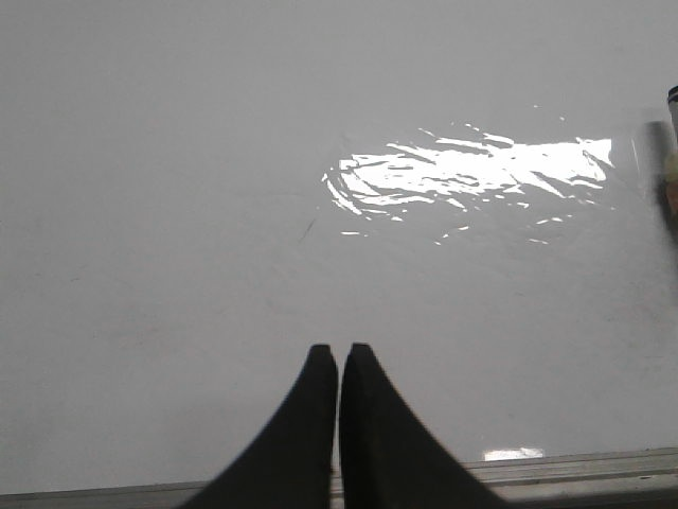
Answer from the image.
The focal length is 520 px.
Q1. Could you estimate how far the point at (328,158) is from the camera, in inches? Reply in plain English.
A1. From the viewpoint of this photo, the point at (328,158) is 12.4 in away.

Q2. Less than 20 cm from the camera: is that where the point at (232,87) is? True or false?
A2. false

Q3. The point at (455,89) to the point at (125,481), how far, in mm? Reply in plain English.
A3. The 3D distance between the point at (455,89) and the point at (125,481) comes to 286 mm.

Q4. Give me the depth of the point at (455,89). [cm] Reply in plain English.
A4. The point at (455,89) appears at a camera distance of 33.7 cm.

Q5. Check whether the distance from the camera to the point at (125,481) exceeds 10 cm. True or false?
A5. true

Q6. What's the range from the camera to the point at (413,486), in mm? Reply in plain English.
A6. In this image, the depth of the point at (413,486) is roughly 66 mm.

